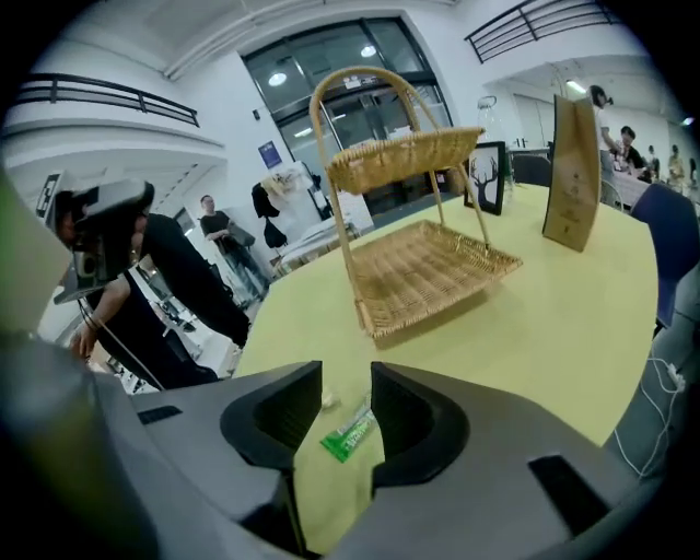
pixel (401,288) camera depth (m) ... 0.26
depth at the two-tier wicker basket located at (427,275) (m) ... 0.26
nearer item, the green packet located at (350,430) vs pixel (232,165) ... green packet located at (350,430)
